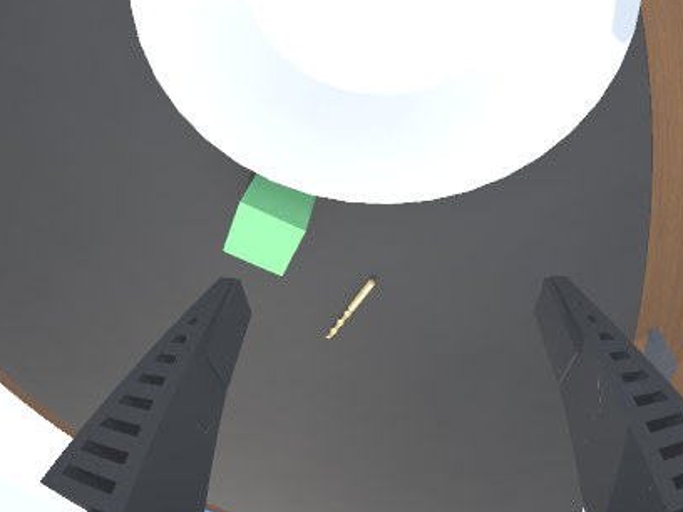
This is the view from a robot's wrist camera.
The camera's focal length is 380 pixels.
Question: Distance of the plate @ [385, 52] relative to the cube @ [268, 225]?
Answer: About 77 millimetres

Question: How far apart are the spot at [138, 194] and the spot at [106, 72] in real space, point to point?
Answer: About 64 millimetres

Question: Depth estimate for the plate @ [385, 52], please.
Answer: About 121 millimetres

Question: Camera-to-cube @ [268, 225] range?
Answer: About 147 millimetres

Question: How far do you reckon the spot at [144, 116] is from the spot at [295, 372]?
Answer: About 192 millimetres

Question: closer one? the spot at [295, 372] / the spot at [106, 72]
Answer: The spot at [106, 72]

